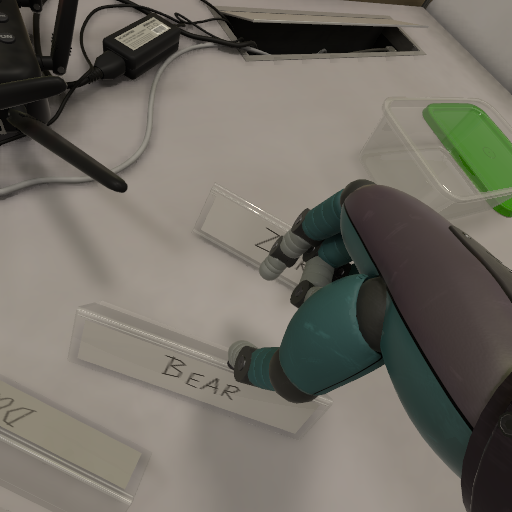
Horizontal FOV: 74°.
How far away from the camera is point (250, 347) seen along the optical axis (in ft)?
0.516

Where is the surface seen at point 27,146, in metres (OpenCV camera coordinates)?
(-0.200, -0.096, 0.294)

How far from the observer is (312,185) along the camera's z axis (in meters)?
0.385

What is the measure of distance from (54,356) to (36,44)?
32.3cm

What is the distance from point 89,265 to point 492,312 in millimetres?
262

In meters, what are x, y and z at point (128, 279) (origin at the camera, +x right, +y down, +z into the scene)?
(-0.101, 0.019, 0.267)

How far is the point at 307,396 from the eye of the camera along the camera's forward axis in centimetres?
12.1

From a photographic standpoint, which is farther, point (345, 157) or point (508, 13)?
point (508, 13)

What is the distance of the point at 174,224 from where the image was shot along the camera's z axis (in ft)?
0.997

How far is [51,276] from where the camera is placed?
250 mm

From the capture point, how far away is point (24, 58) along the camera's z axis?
25.9 centimetres

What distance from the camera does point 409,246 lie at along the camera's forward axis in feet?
0.309

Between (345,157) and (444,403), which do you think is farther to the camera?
(345,157)

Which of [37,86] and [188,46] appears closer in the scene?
[37,86]

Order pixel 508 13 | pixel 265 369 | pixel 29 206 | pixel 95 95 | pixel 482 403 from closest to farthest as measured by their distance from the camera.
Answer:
pixel 482 403 < pixel 265 369 < pixel 29 206 < pixel 95 95 < pixel 508 13

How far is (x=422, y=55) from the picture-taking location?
66.1 cm

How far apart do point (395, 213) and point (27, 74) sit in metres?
0.293

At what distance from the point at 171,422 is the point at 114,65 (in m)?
0.342

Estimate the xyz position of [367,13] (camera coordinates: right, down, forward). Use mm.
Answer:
(224, -487, 674)

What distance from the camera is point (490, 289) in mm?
78

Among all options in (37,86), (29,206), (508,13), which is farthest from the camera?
(508,13)

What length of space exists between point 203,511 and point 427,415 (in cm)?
20.1

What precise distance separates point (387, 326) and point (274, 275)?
0.394ft
